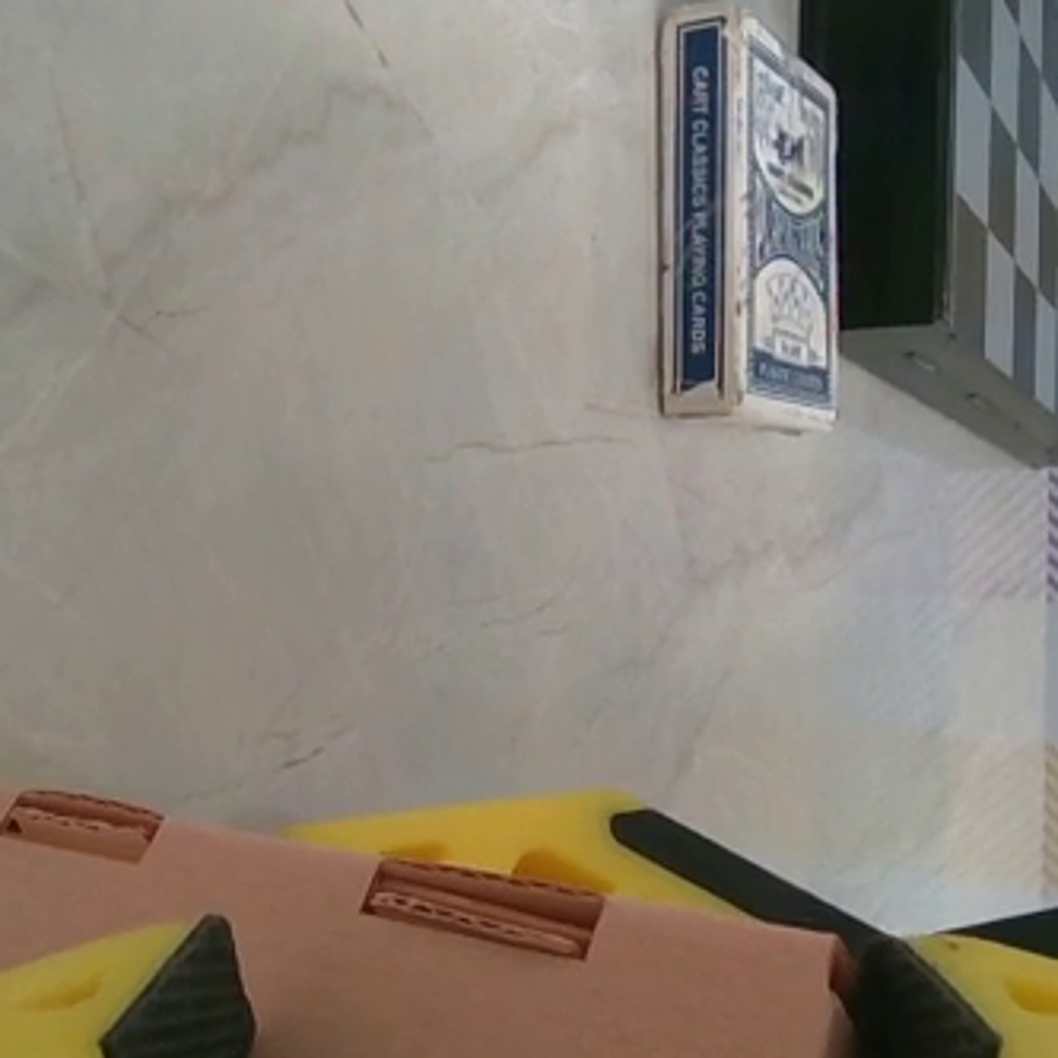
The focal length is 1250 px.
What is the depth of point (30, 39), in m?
0.145
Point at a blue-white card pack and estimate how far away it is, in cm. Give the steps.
Pixel: (748, 220)
Endpoints: (748, 14), (748, 420)
Apparent span = 420 - 14 = 406 px
True span ≈ 9.0 cm
Depth = focal length · true span / apparent span = 1250 · 9.0 / 406 = 27.7 cm
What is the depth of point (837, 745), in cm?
38.8
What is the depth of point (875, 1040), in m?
0.092
